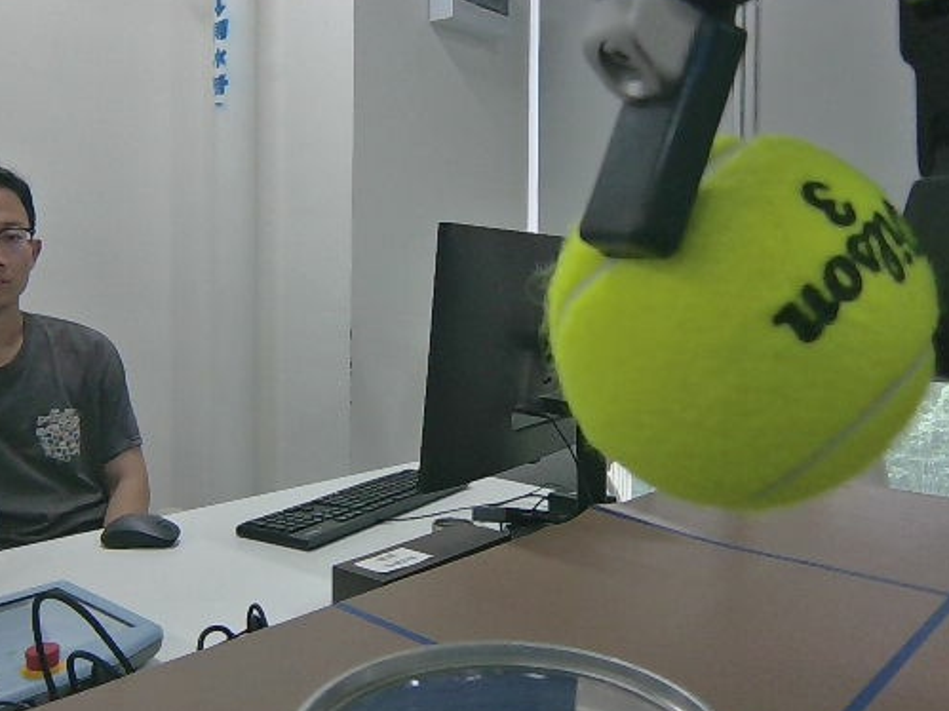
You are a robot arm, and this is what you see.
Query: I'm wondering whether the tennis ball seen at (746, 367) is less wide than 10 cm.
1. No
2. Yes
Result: 2.
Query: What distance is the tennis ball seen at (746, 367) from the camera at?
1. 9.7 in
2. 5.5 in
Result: 2.
